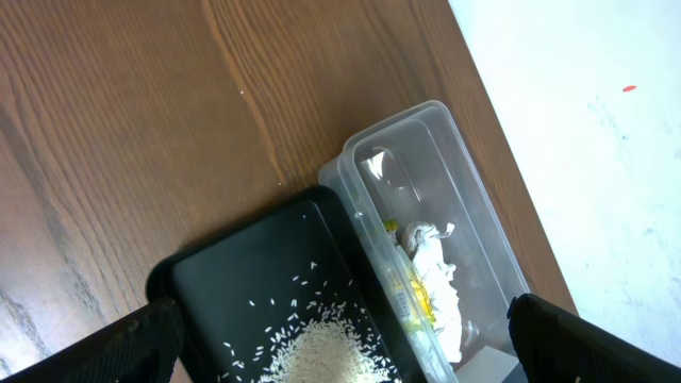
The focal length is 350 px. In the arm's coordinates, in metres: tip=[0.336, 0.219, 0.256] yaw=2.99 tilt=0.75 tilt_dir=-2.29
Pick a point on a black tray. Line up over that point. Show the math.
Black tray: at (239, 269)
Going straight down, the gripper lands at: (215, 264)
Gap right in the image ≈ 0.024 m
Gap up in the image ≈ -0.004 m
Image right, in the arm's axes = (cos(yaw), sin(yaw)) = (cos(2.99), sin(2.99)) = (-0.989, 0.151)
Image up, in the arm's axes = (-sin(yaw), cos(yaw)) = (-0.151, -0.989)
Move = gap right × image right + gap up × image up = 0.024 × (-0.989, 0.151) + (-0.004) × (-0.151, -0.989) = (-0.023, 0.008) m
Goal = tip + move = (0.336, 0.219) + (-0.023, 0.008) = (0.313, 0.227) m
Distance to move = √((-0.023)² + 0.008²) = 0.024 m
Already lined up (within 0.02 m)? 0.024 ≥ 0.02, so no
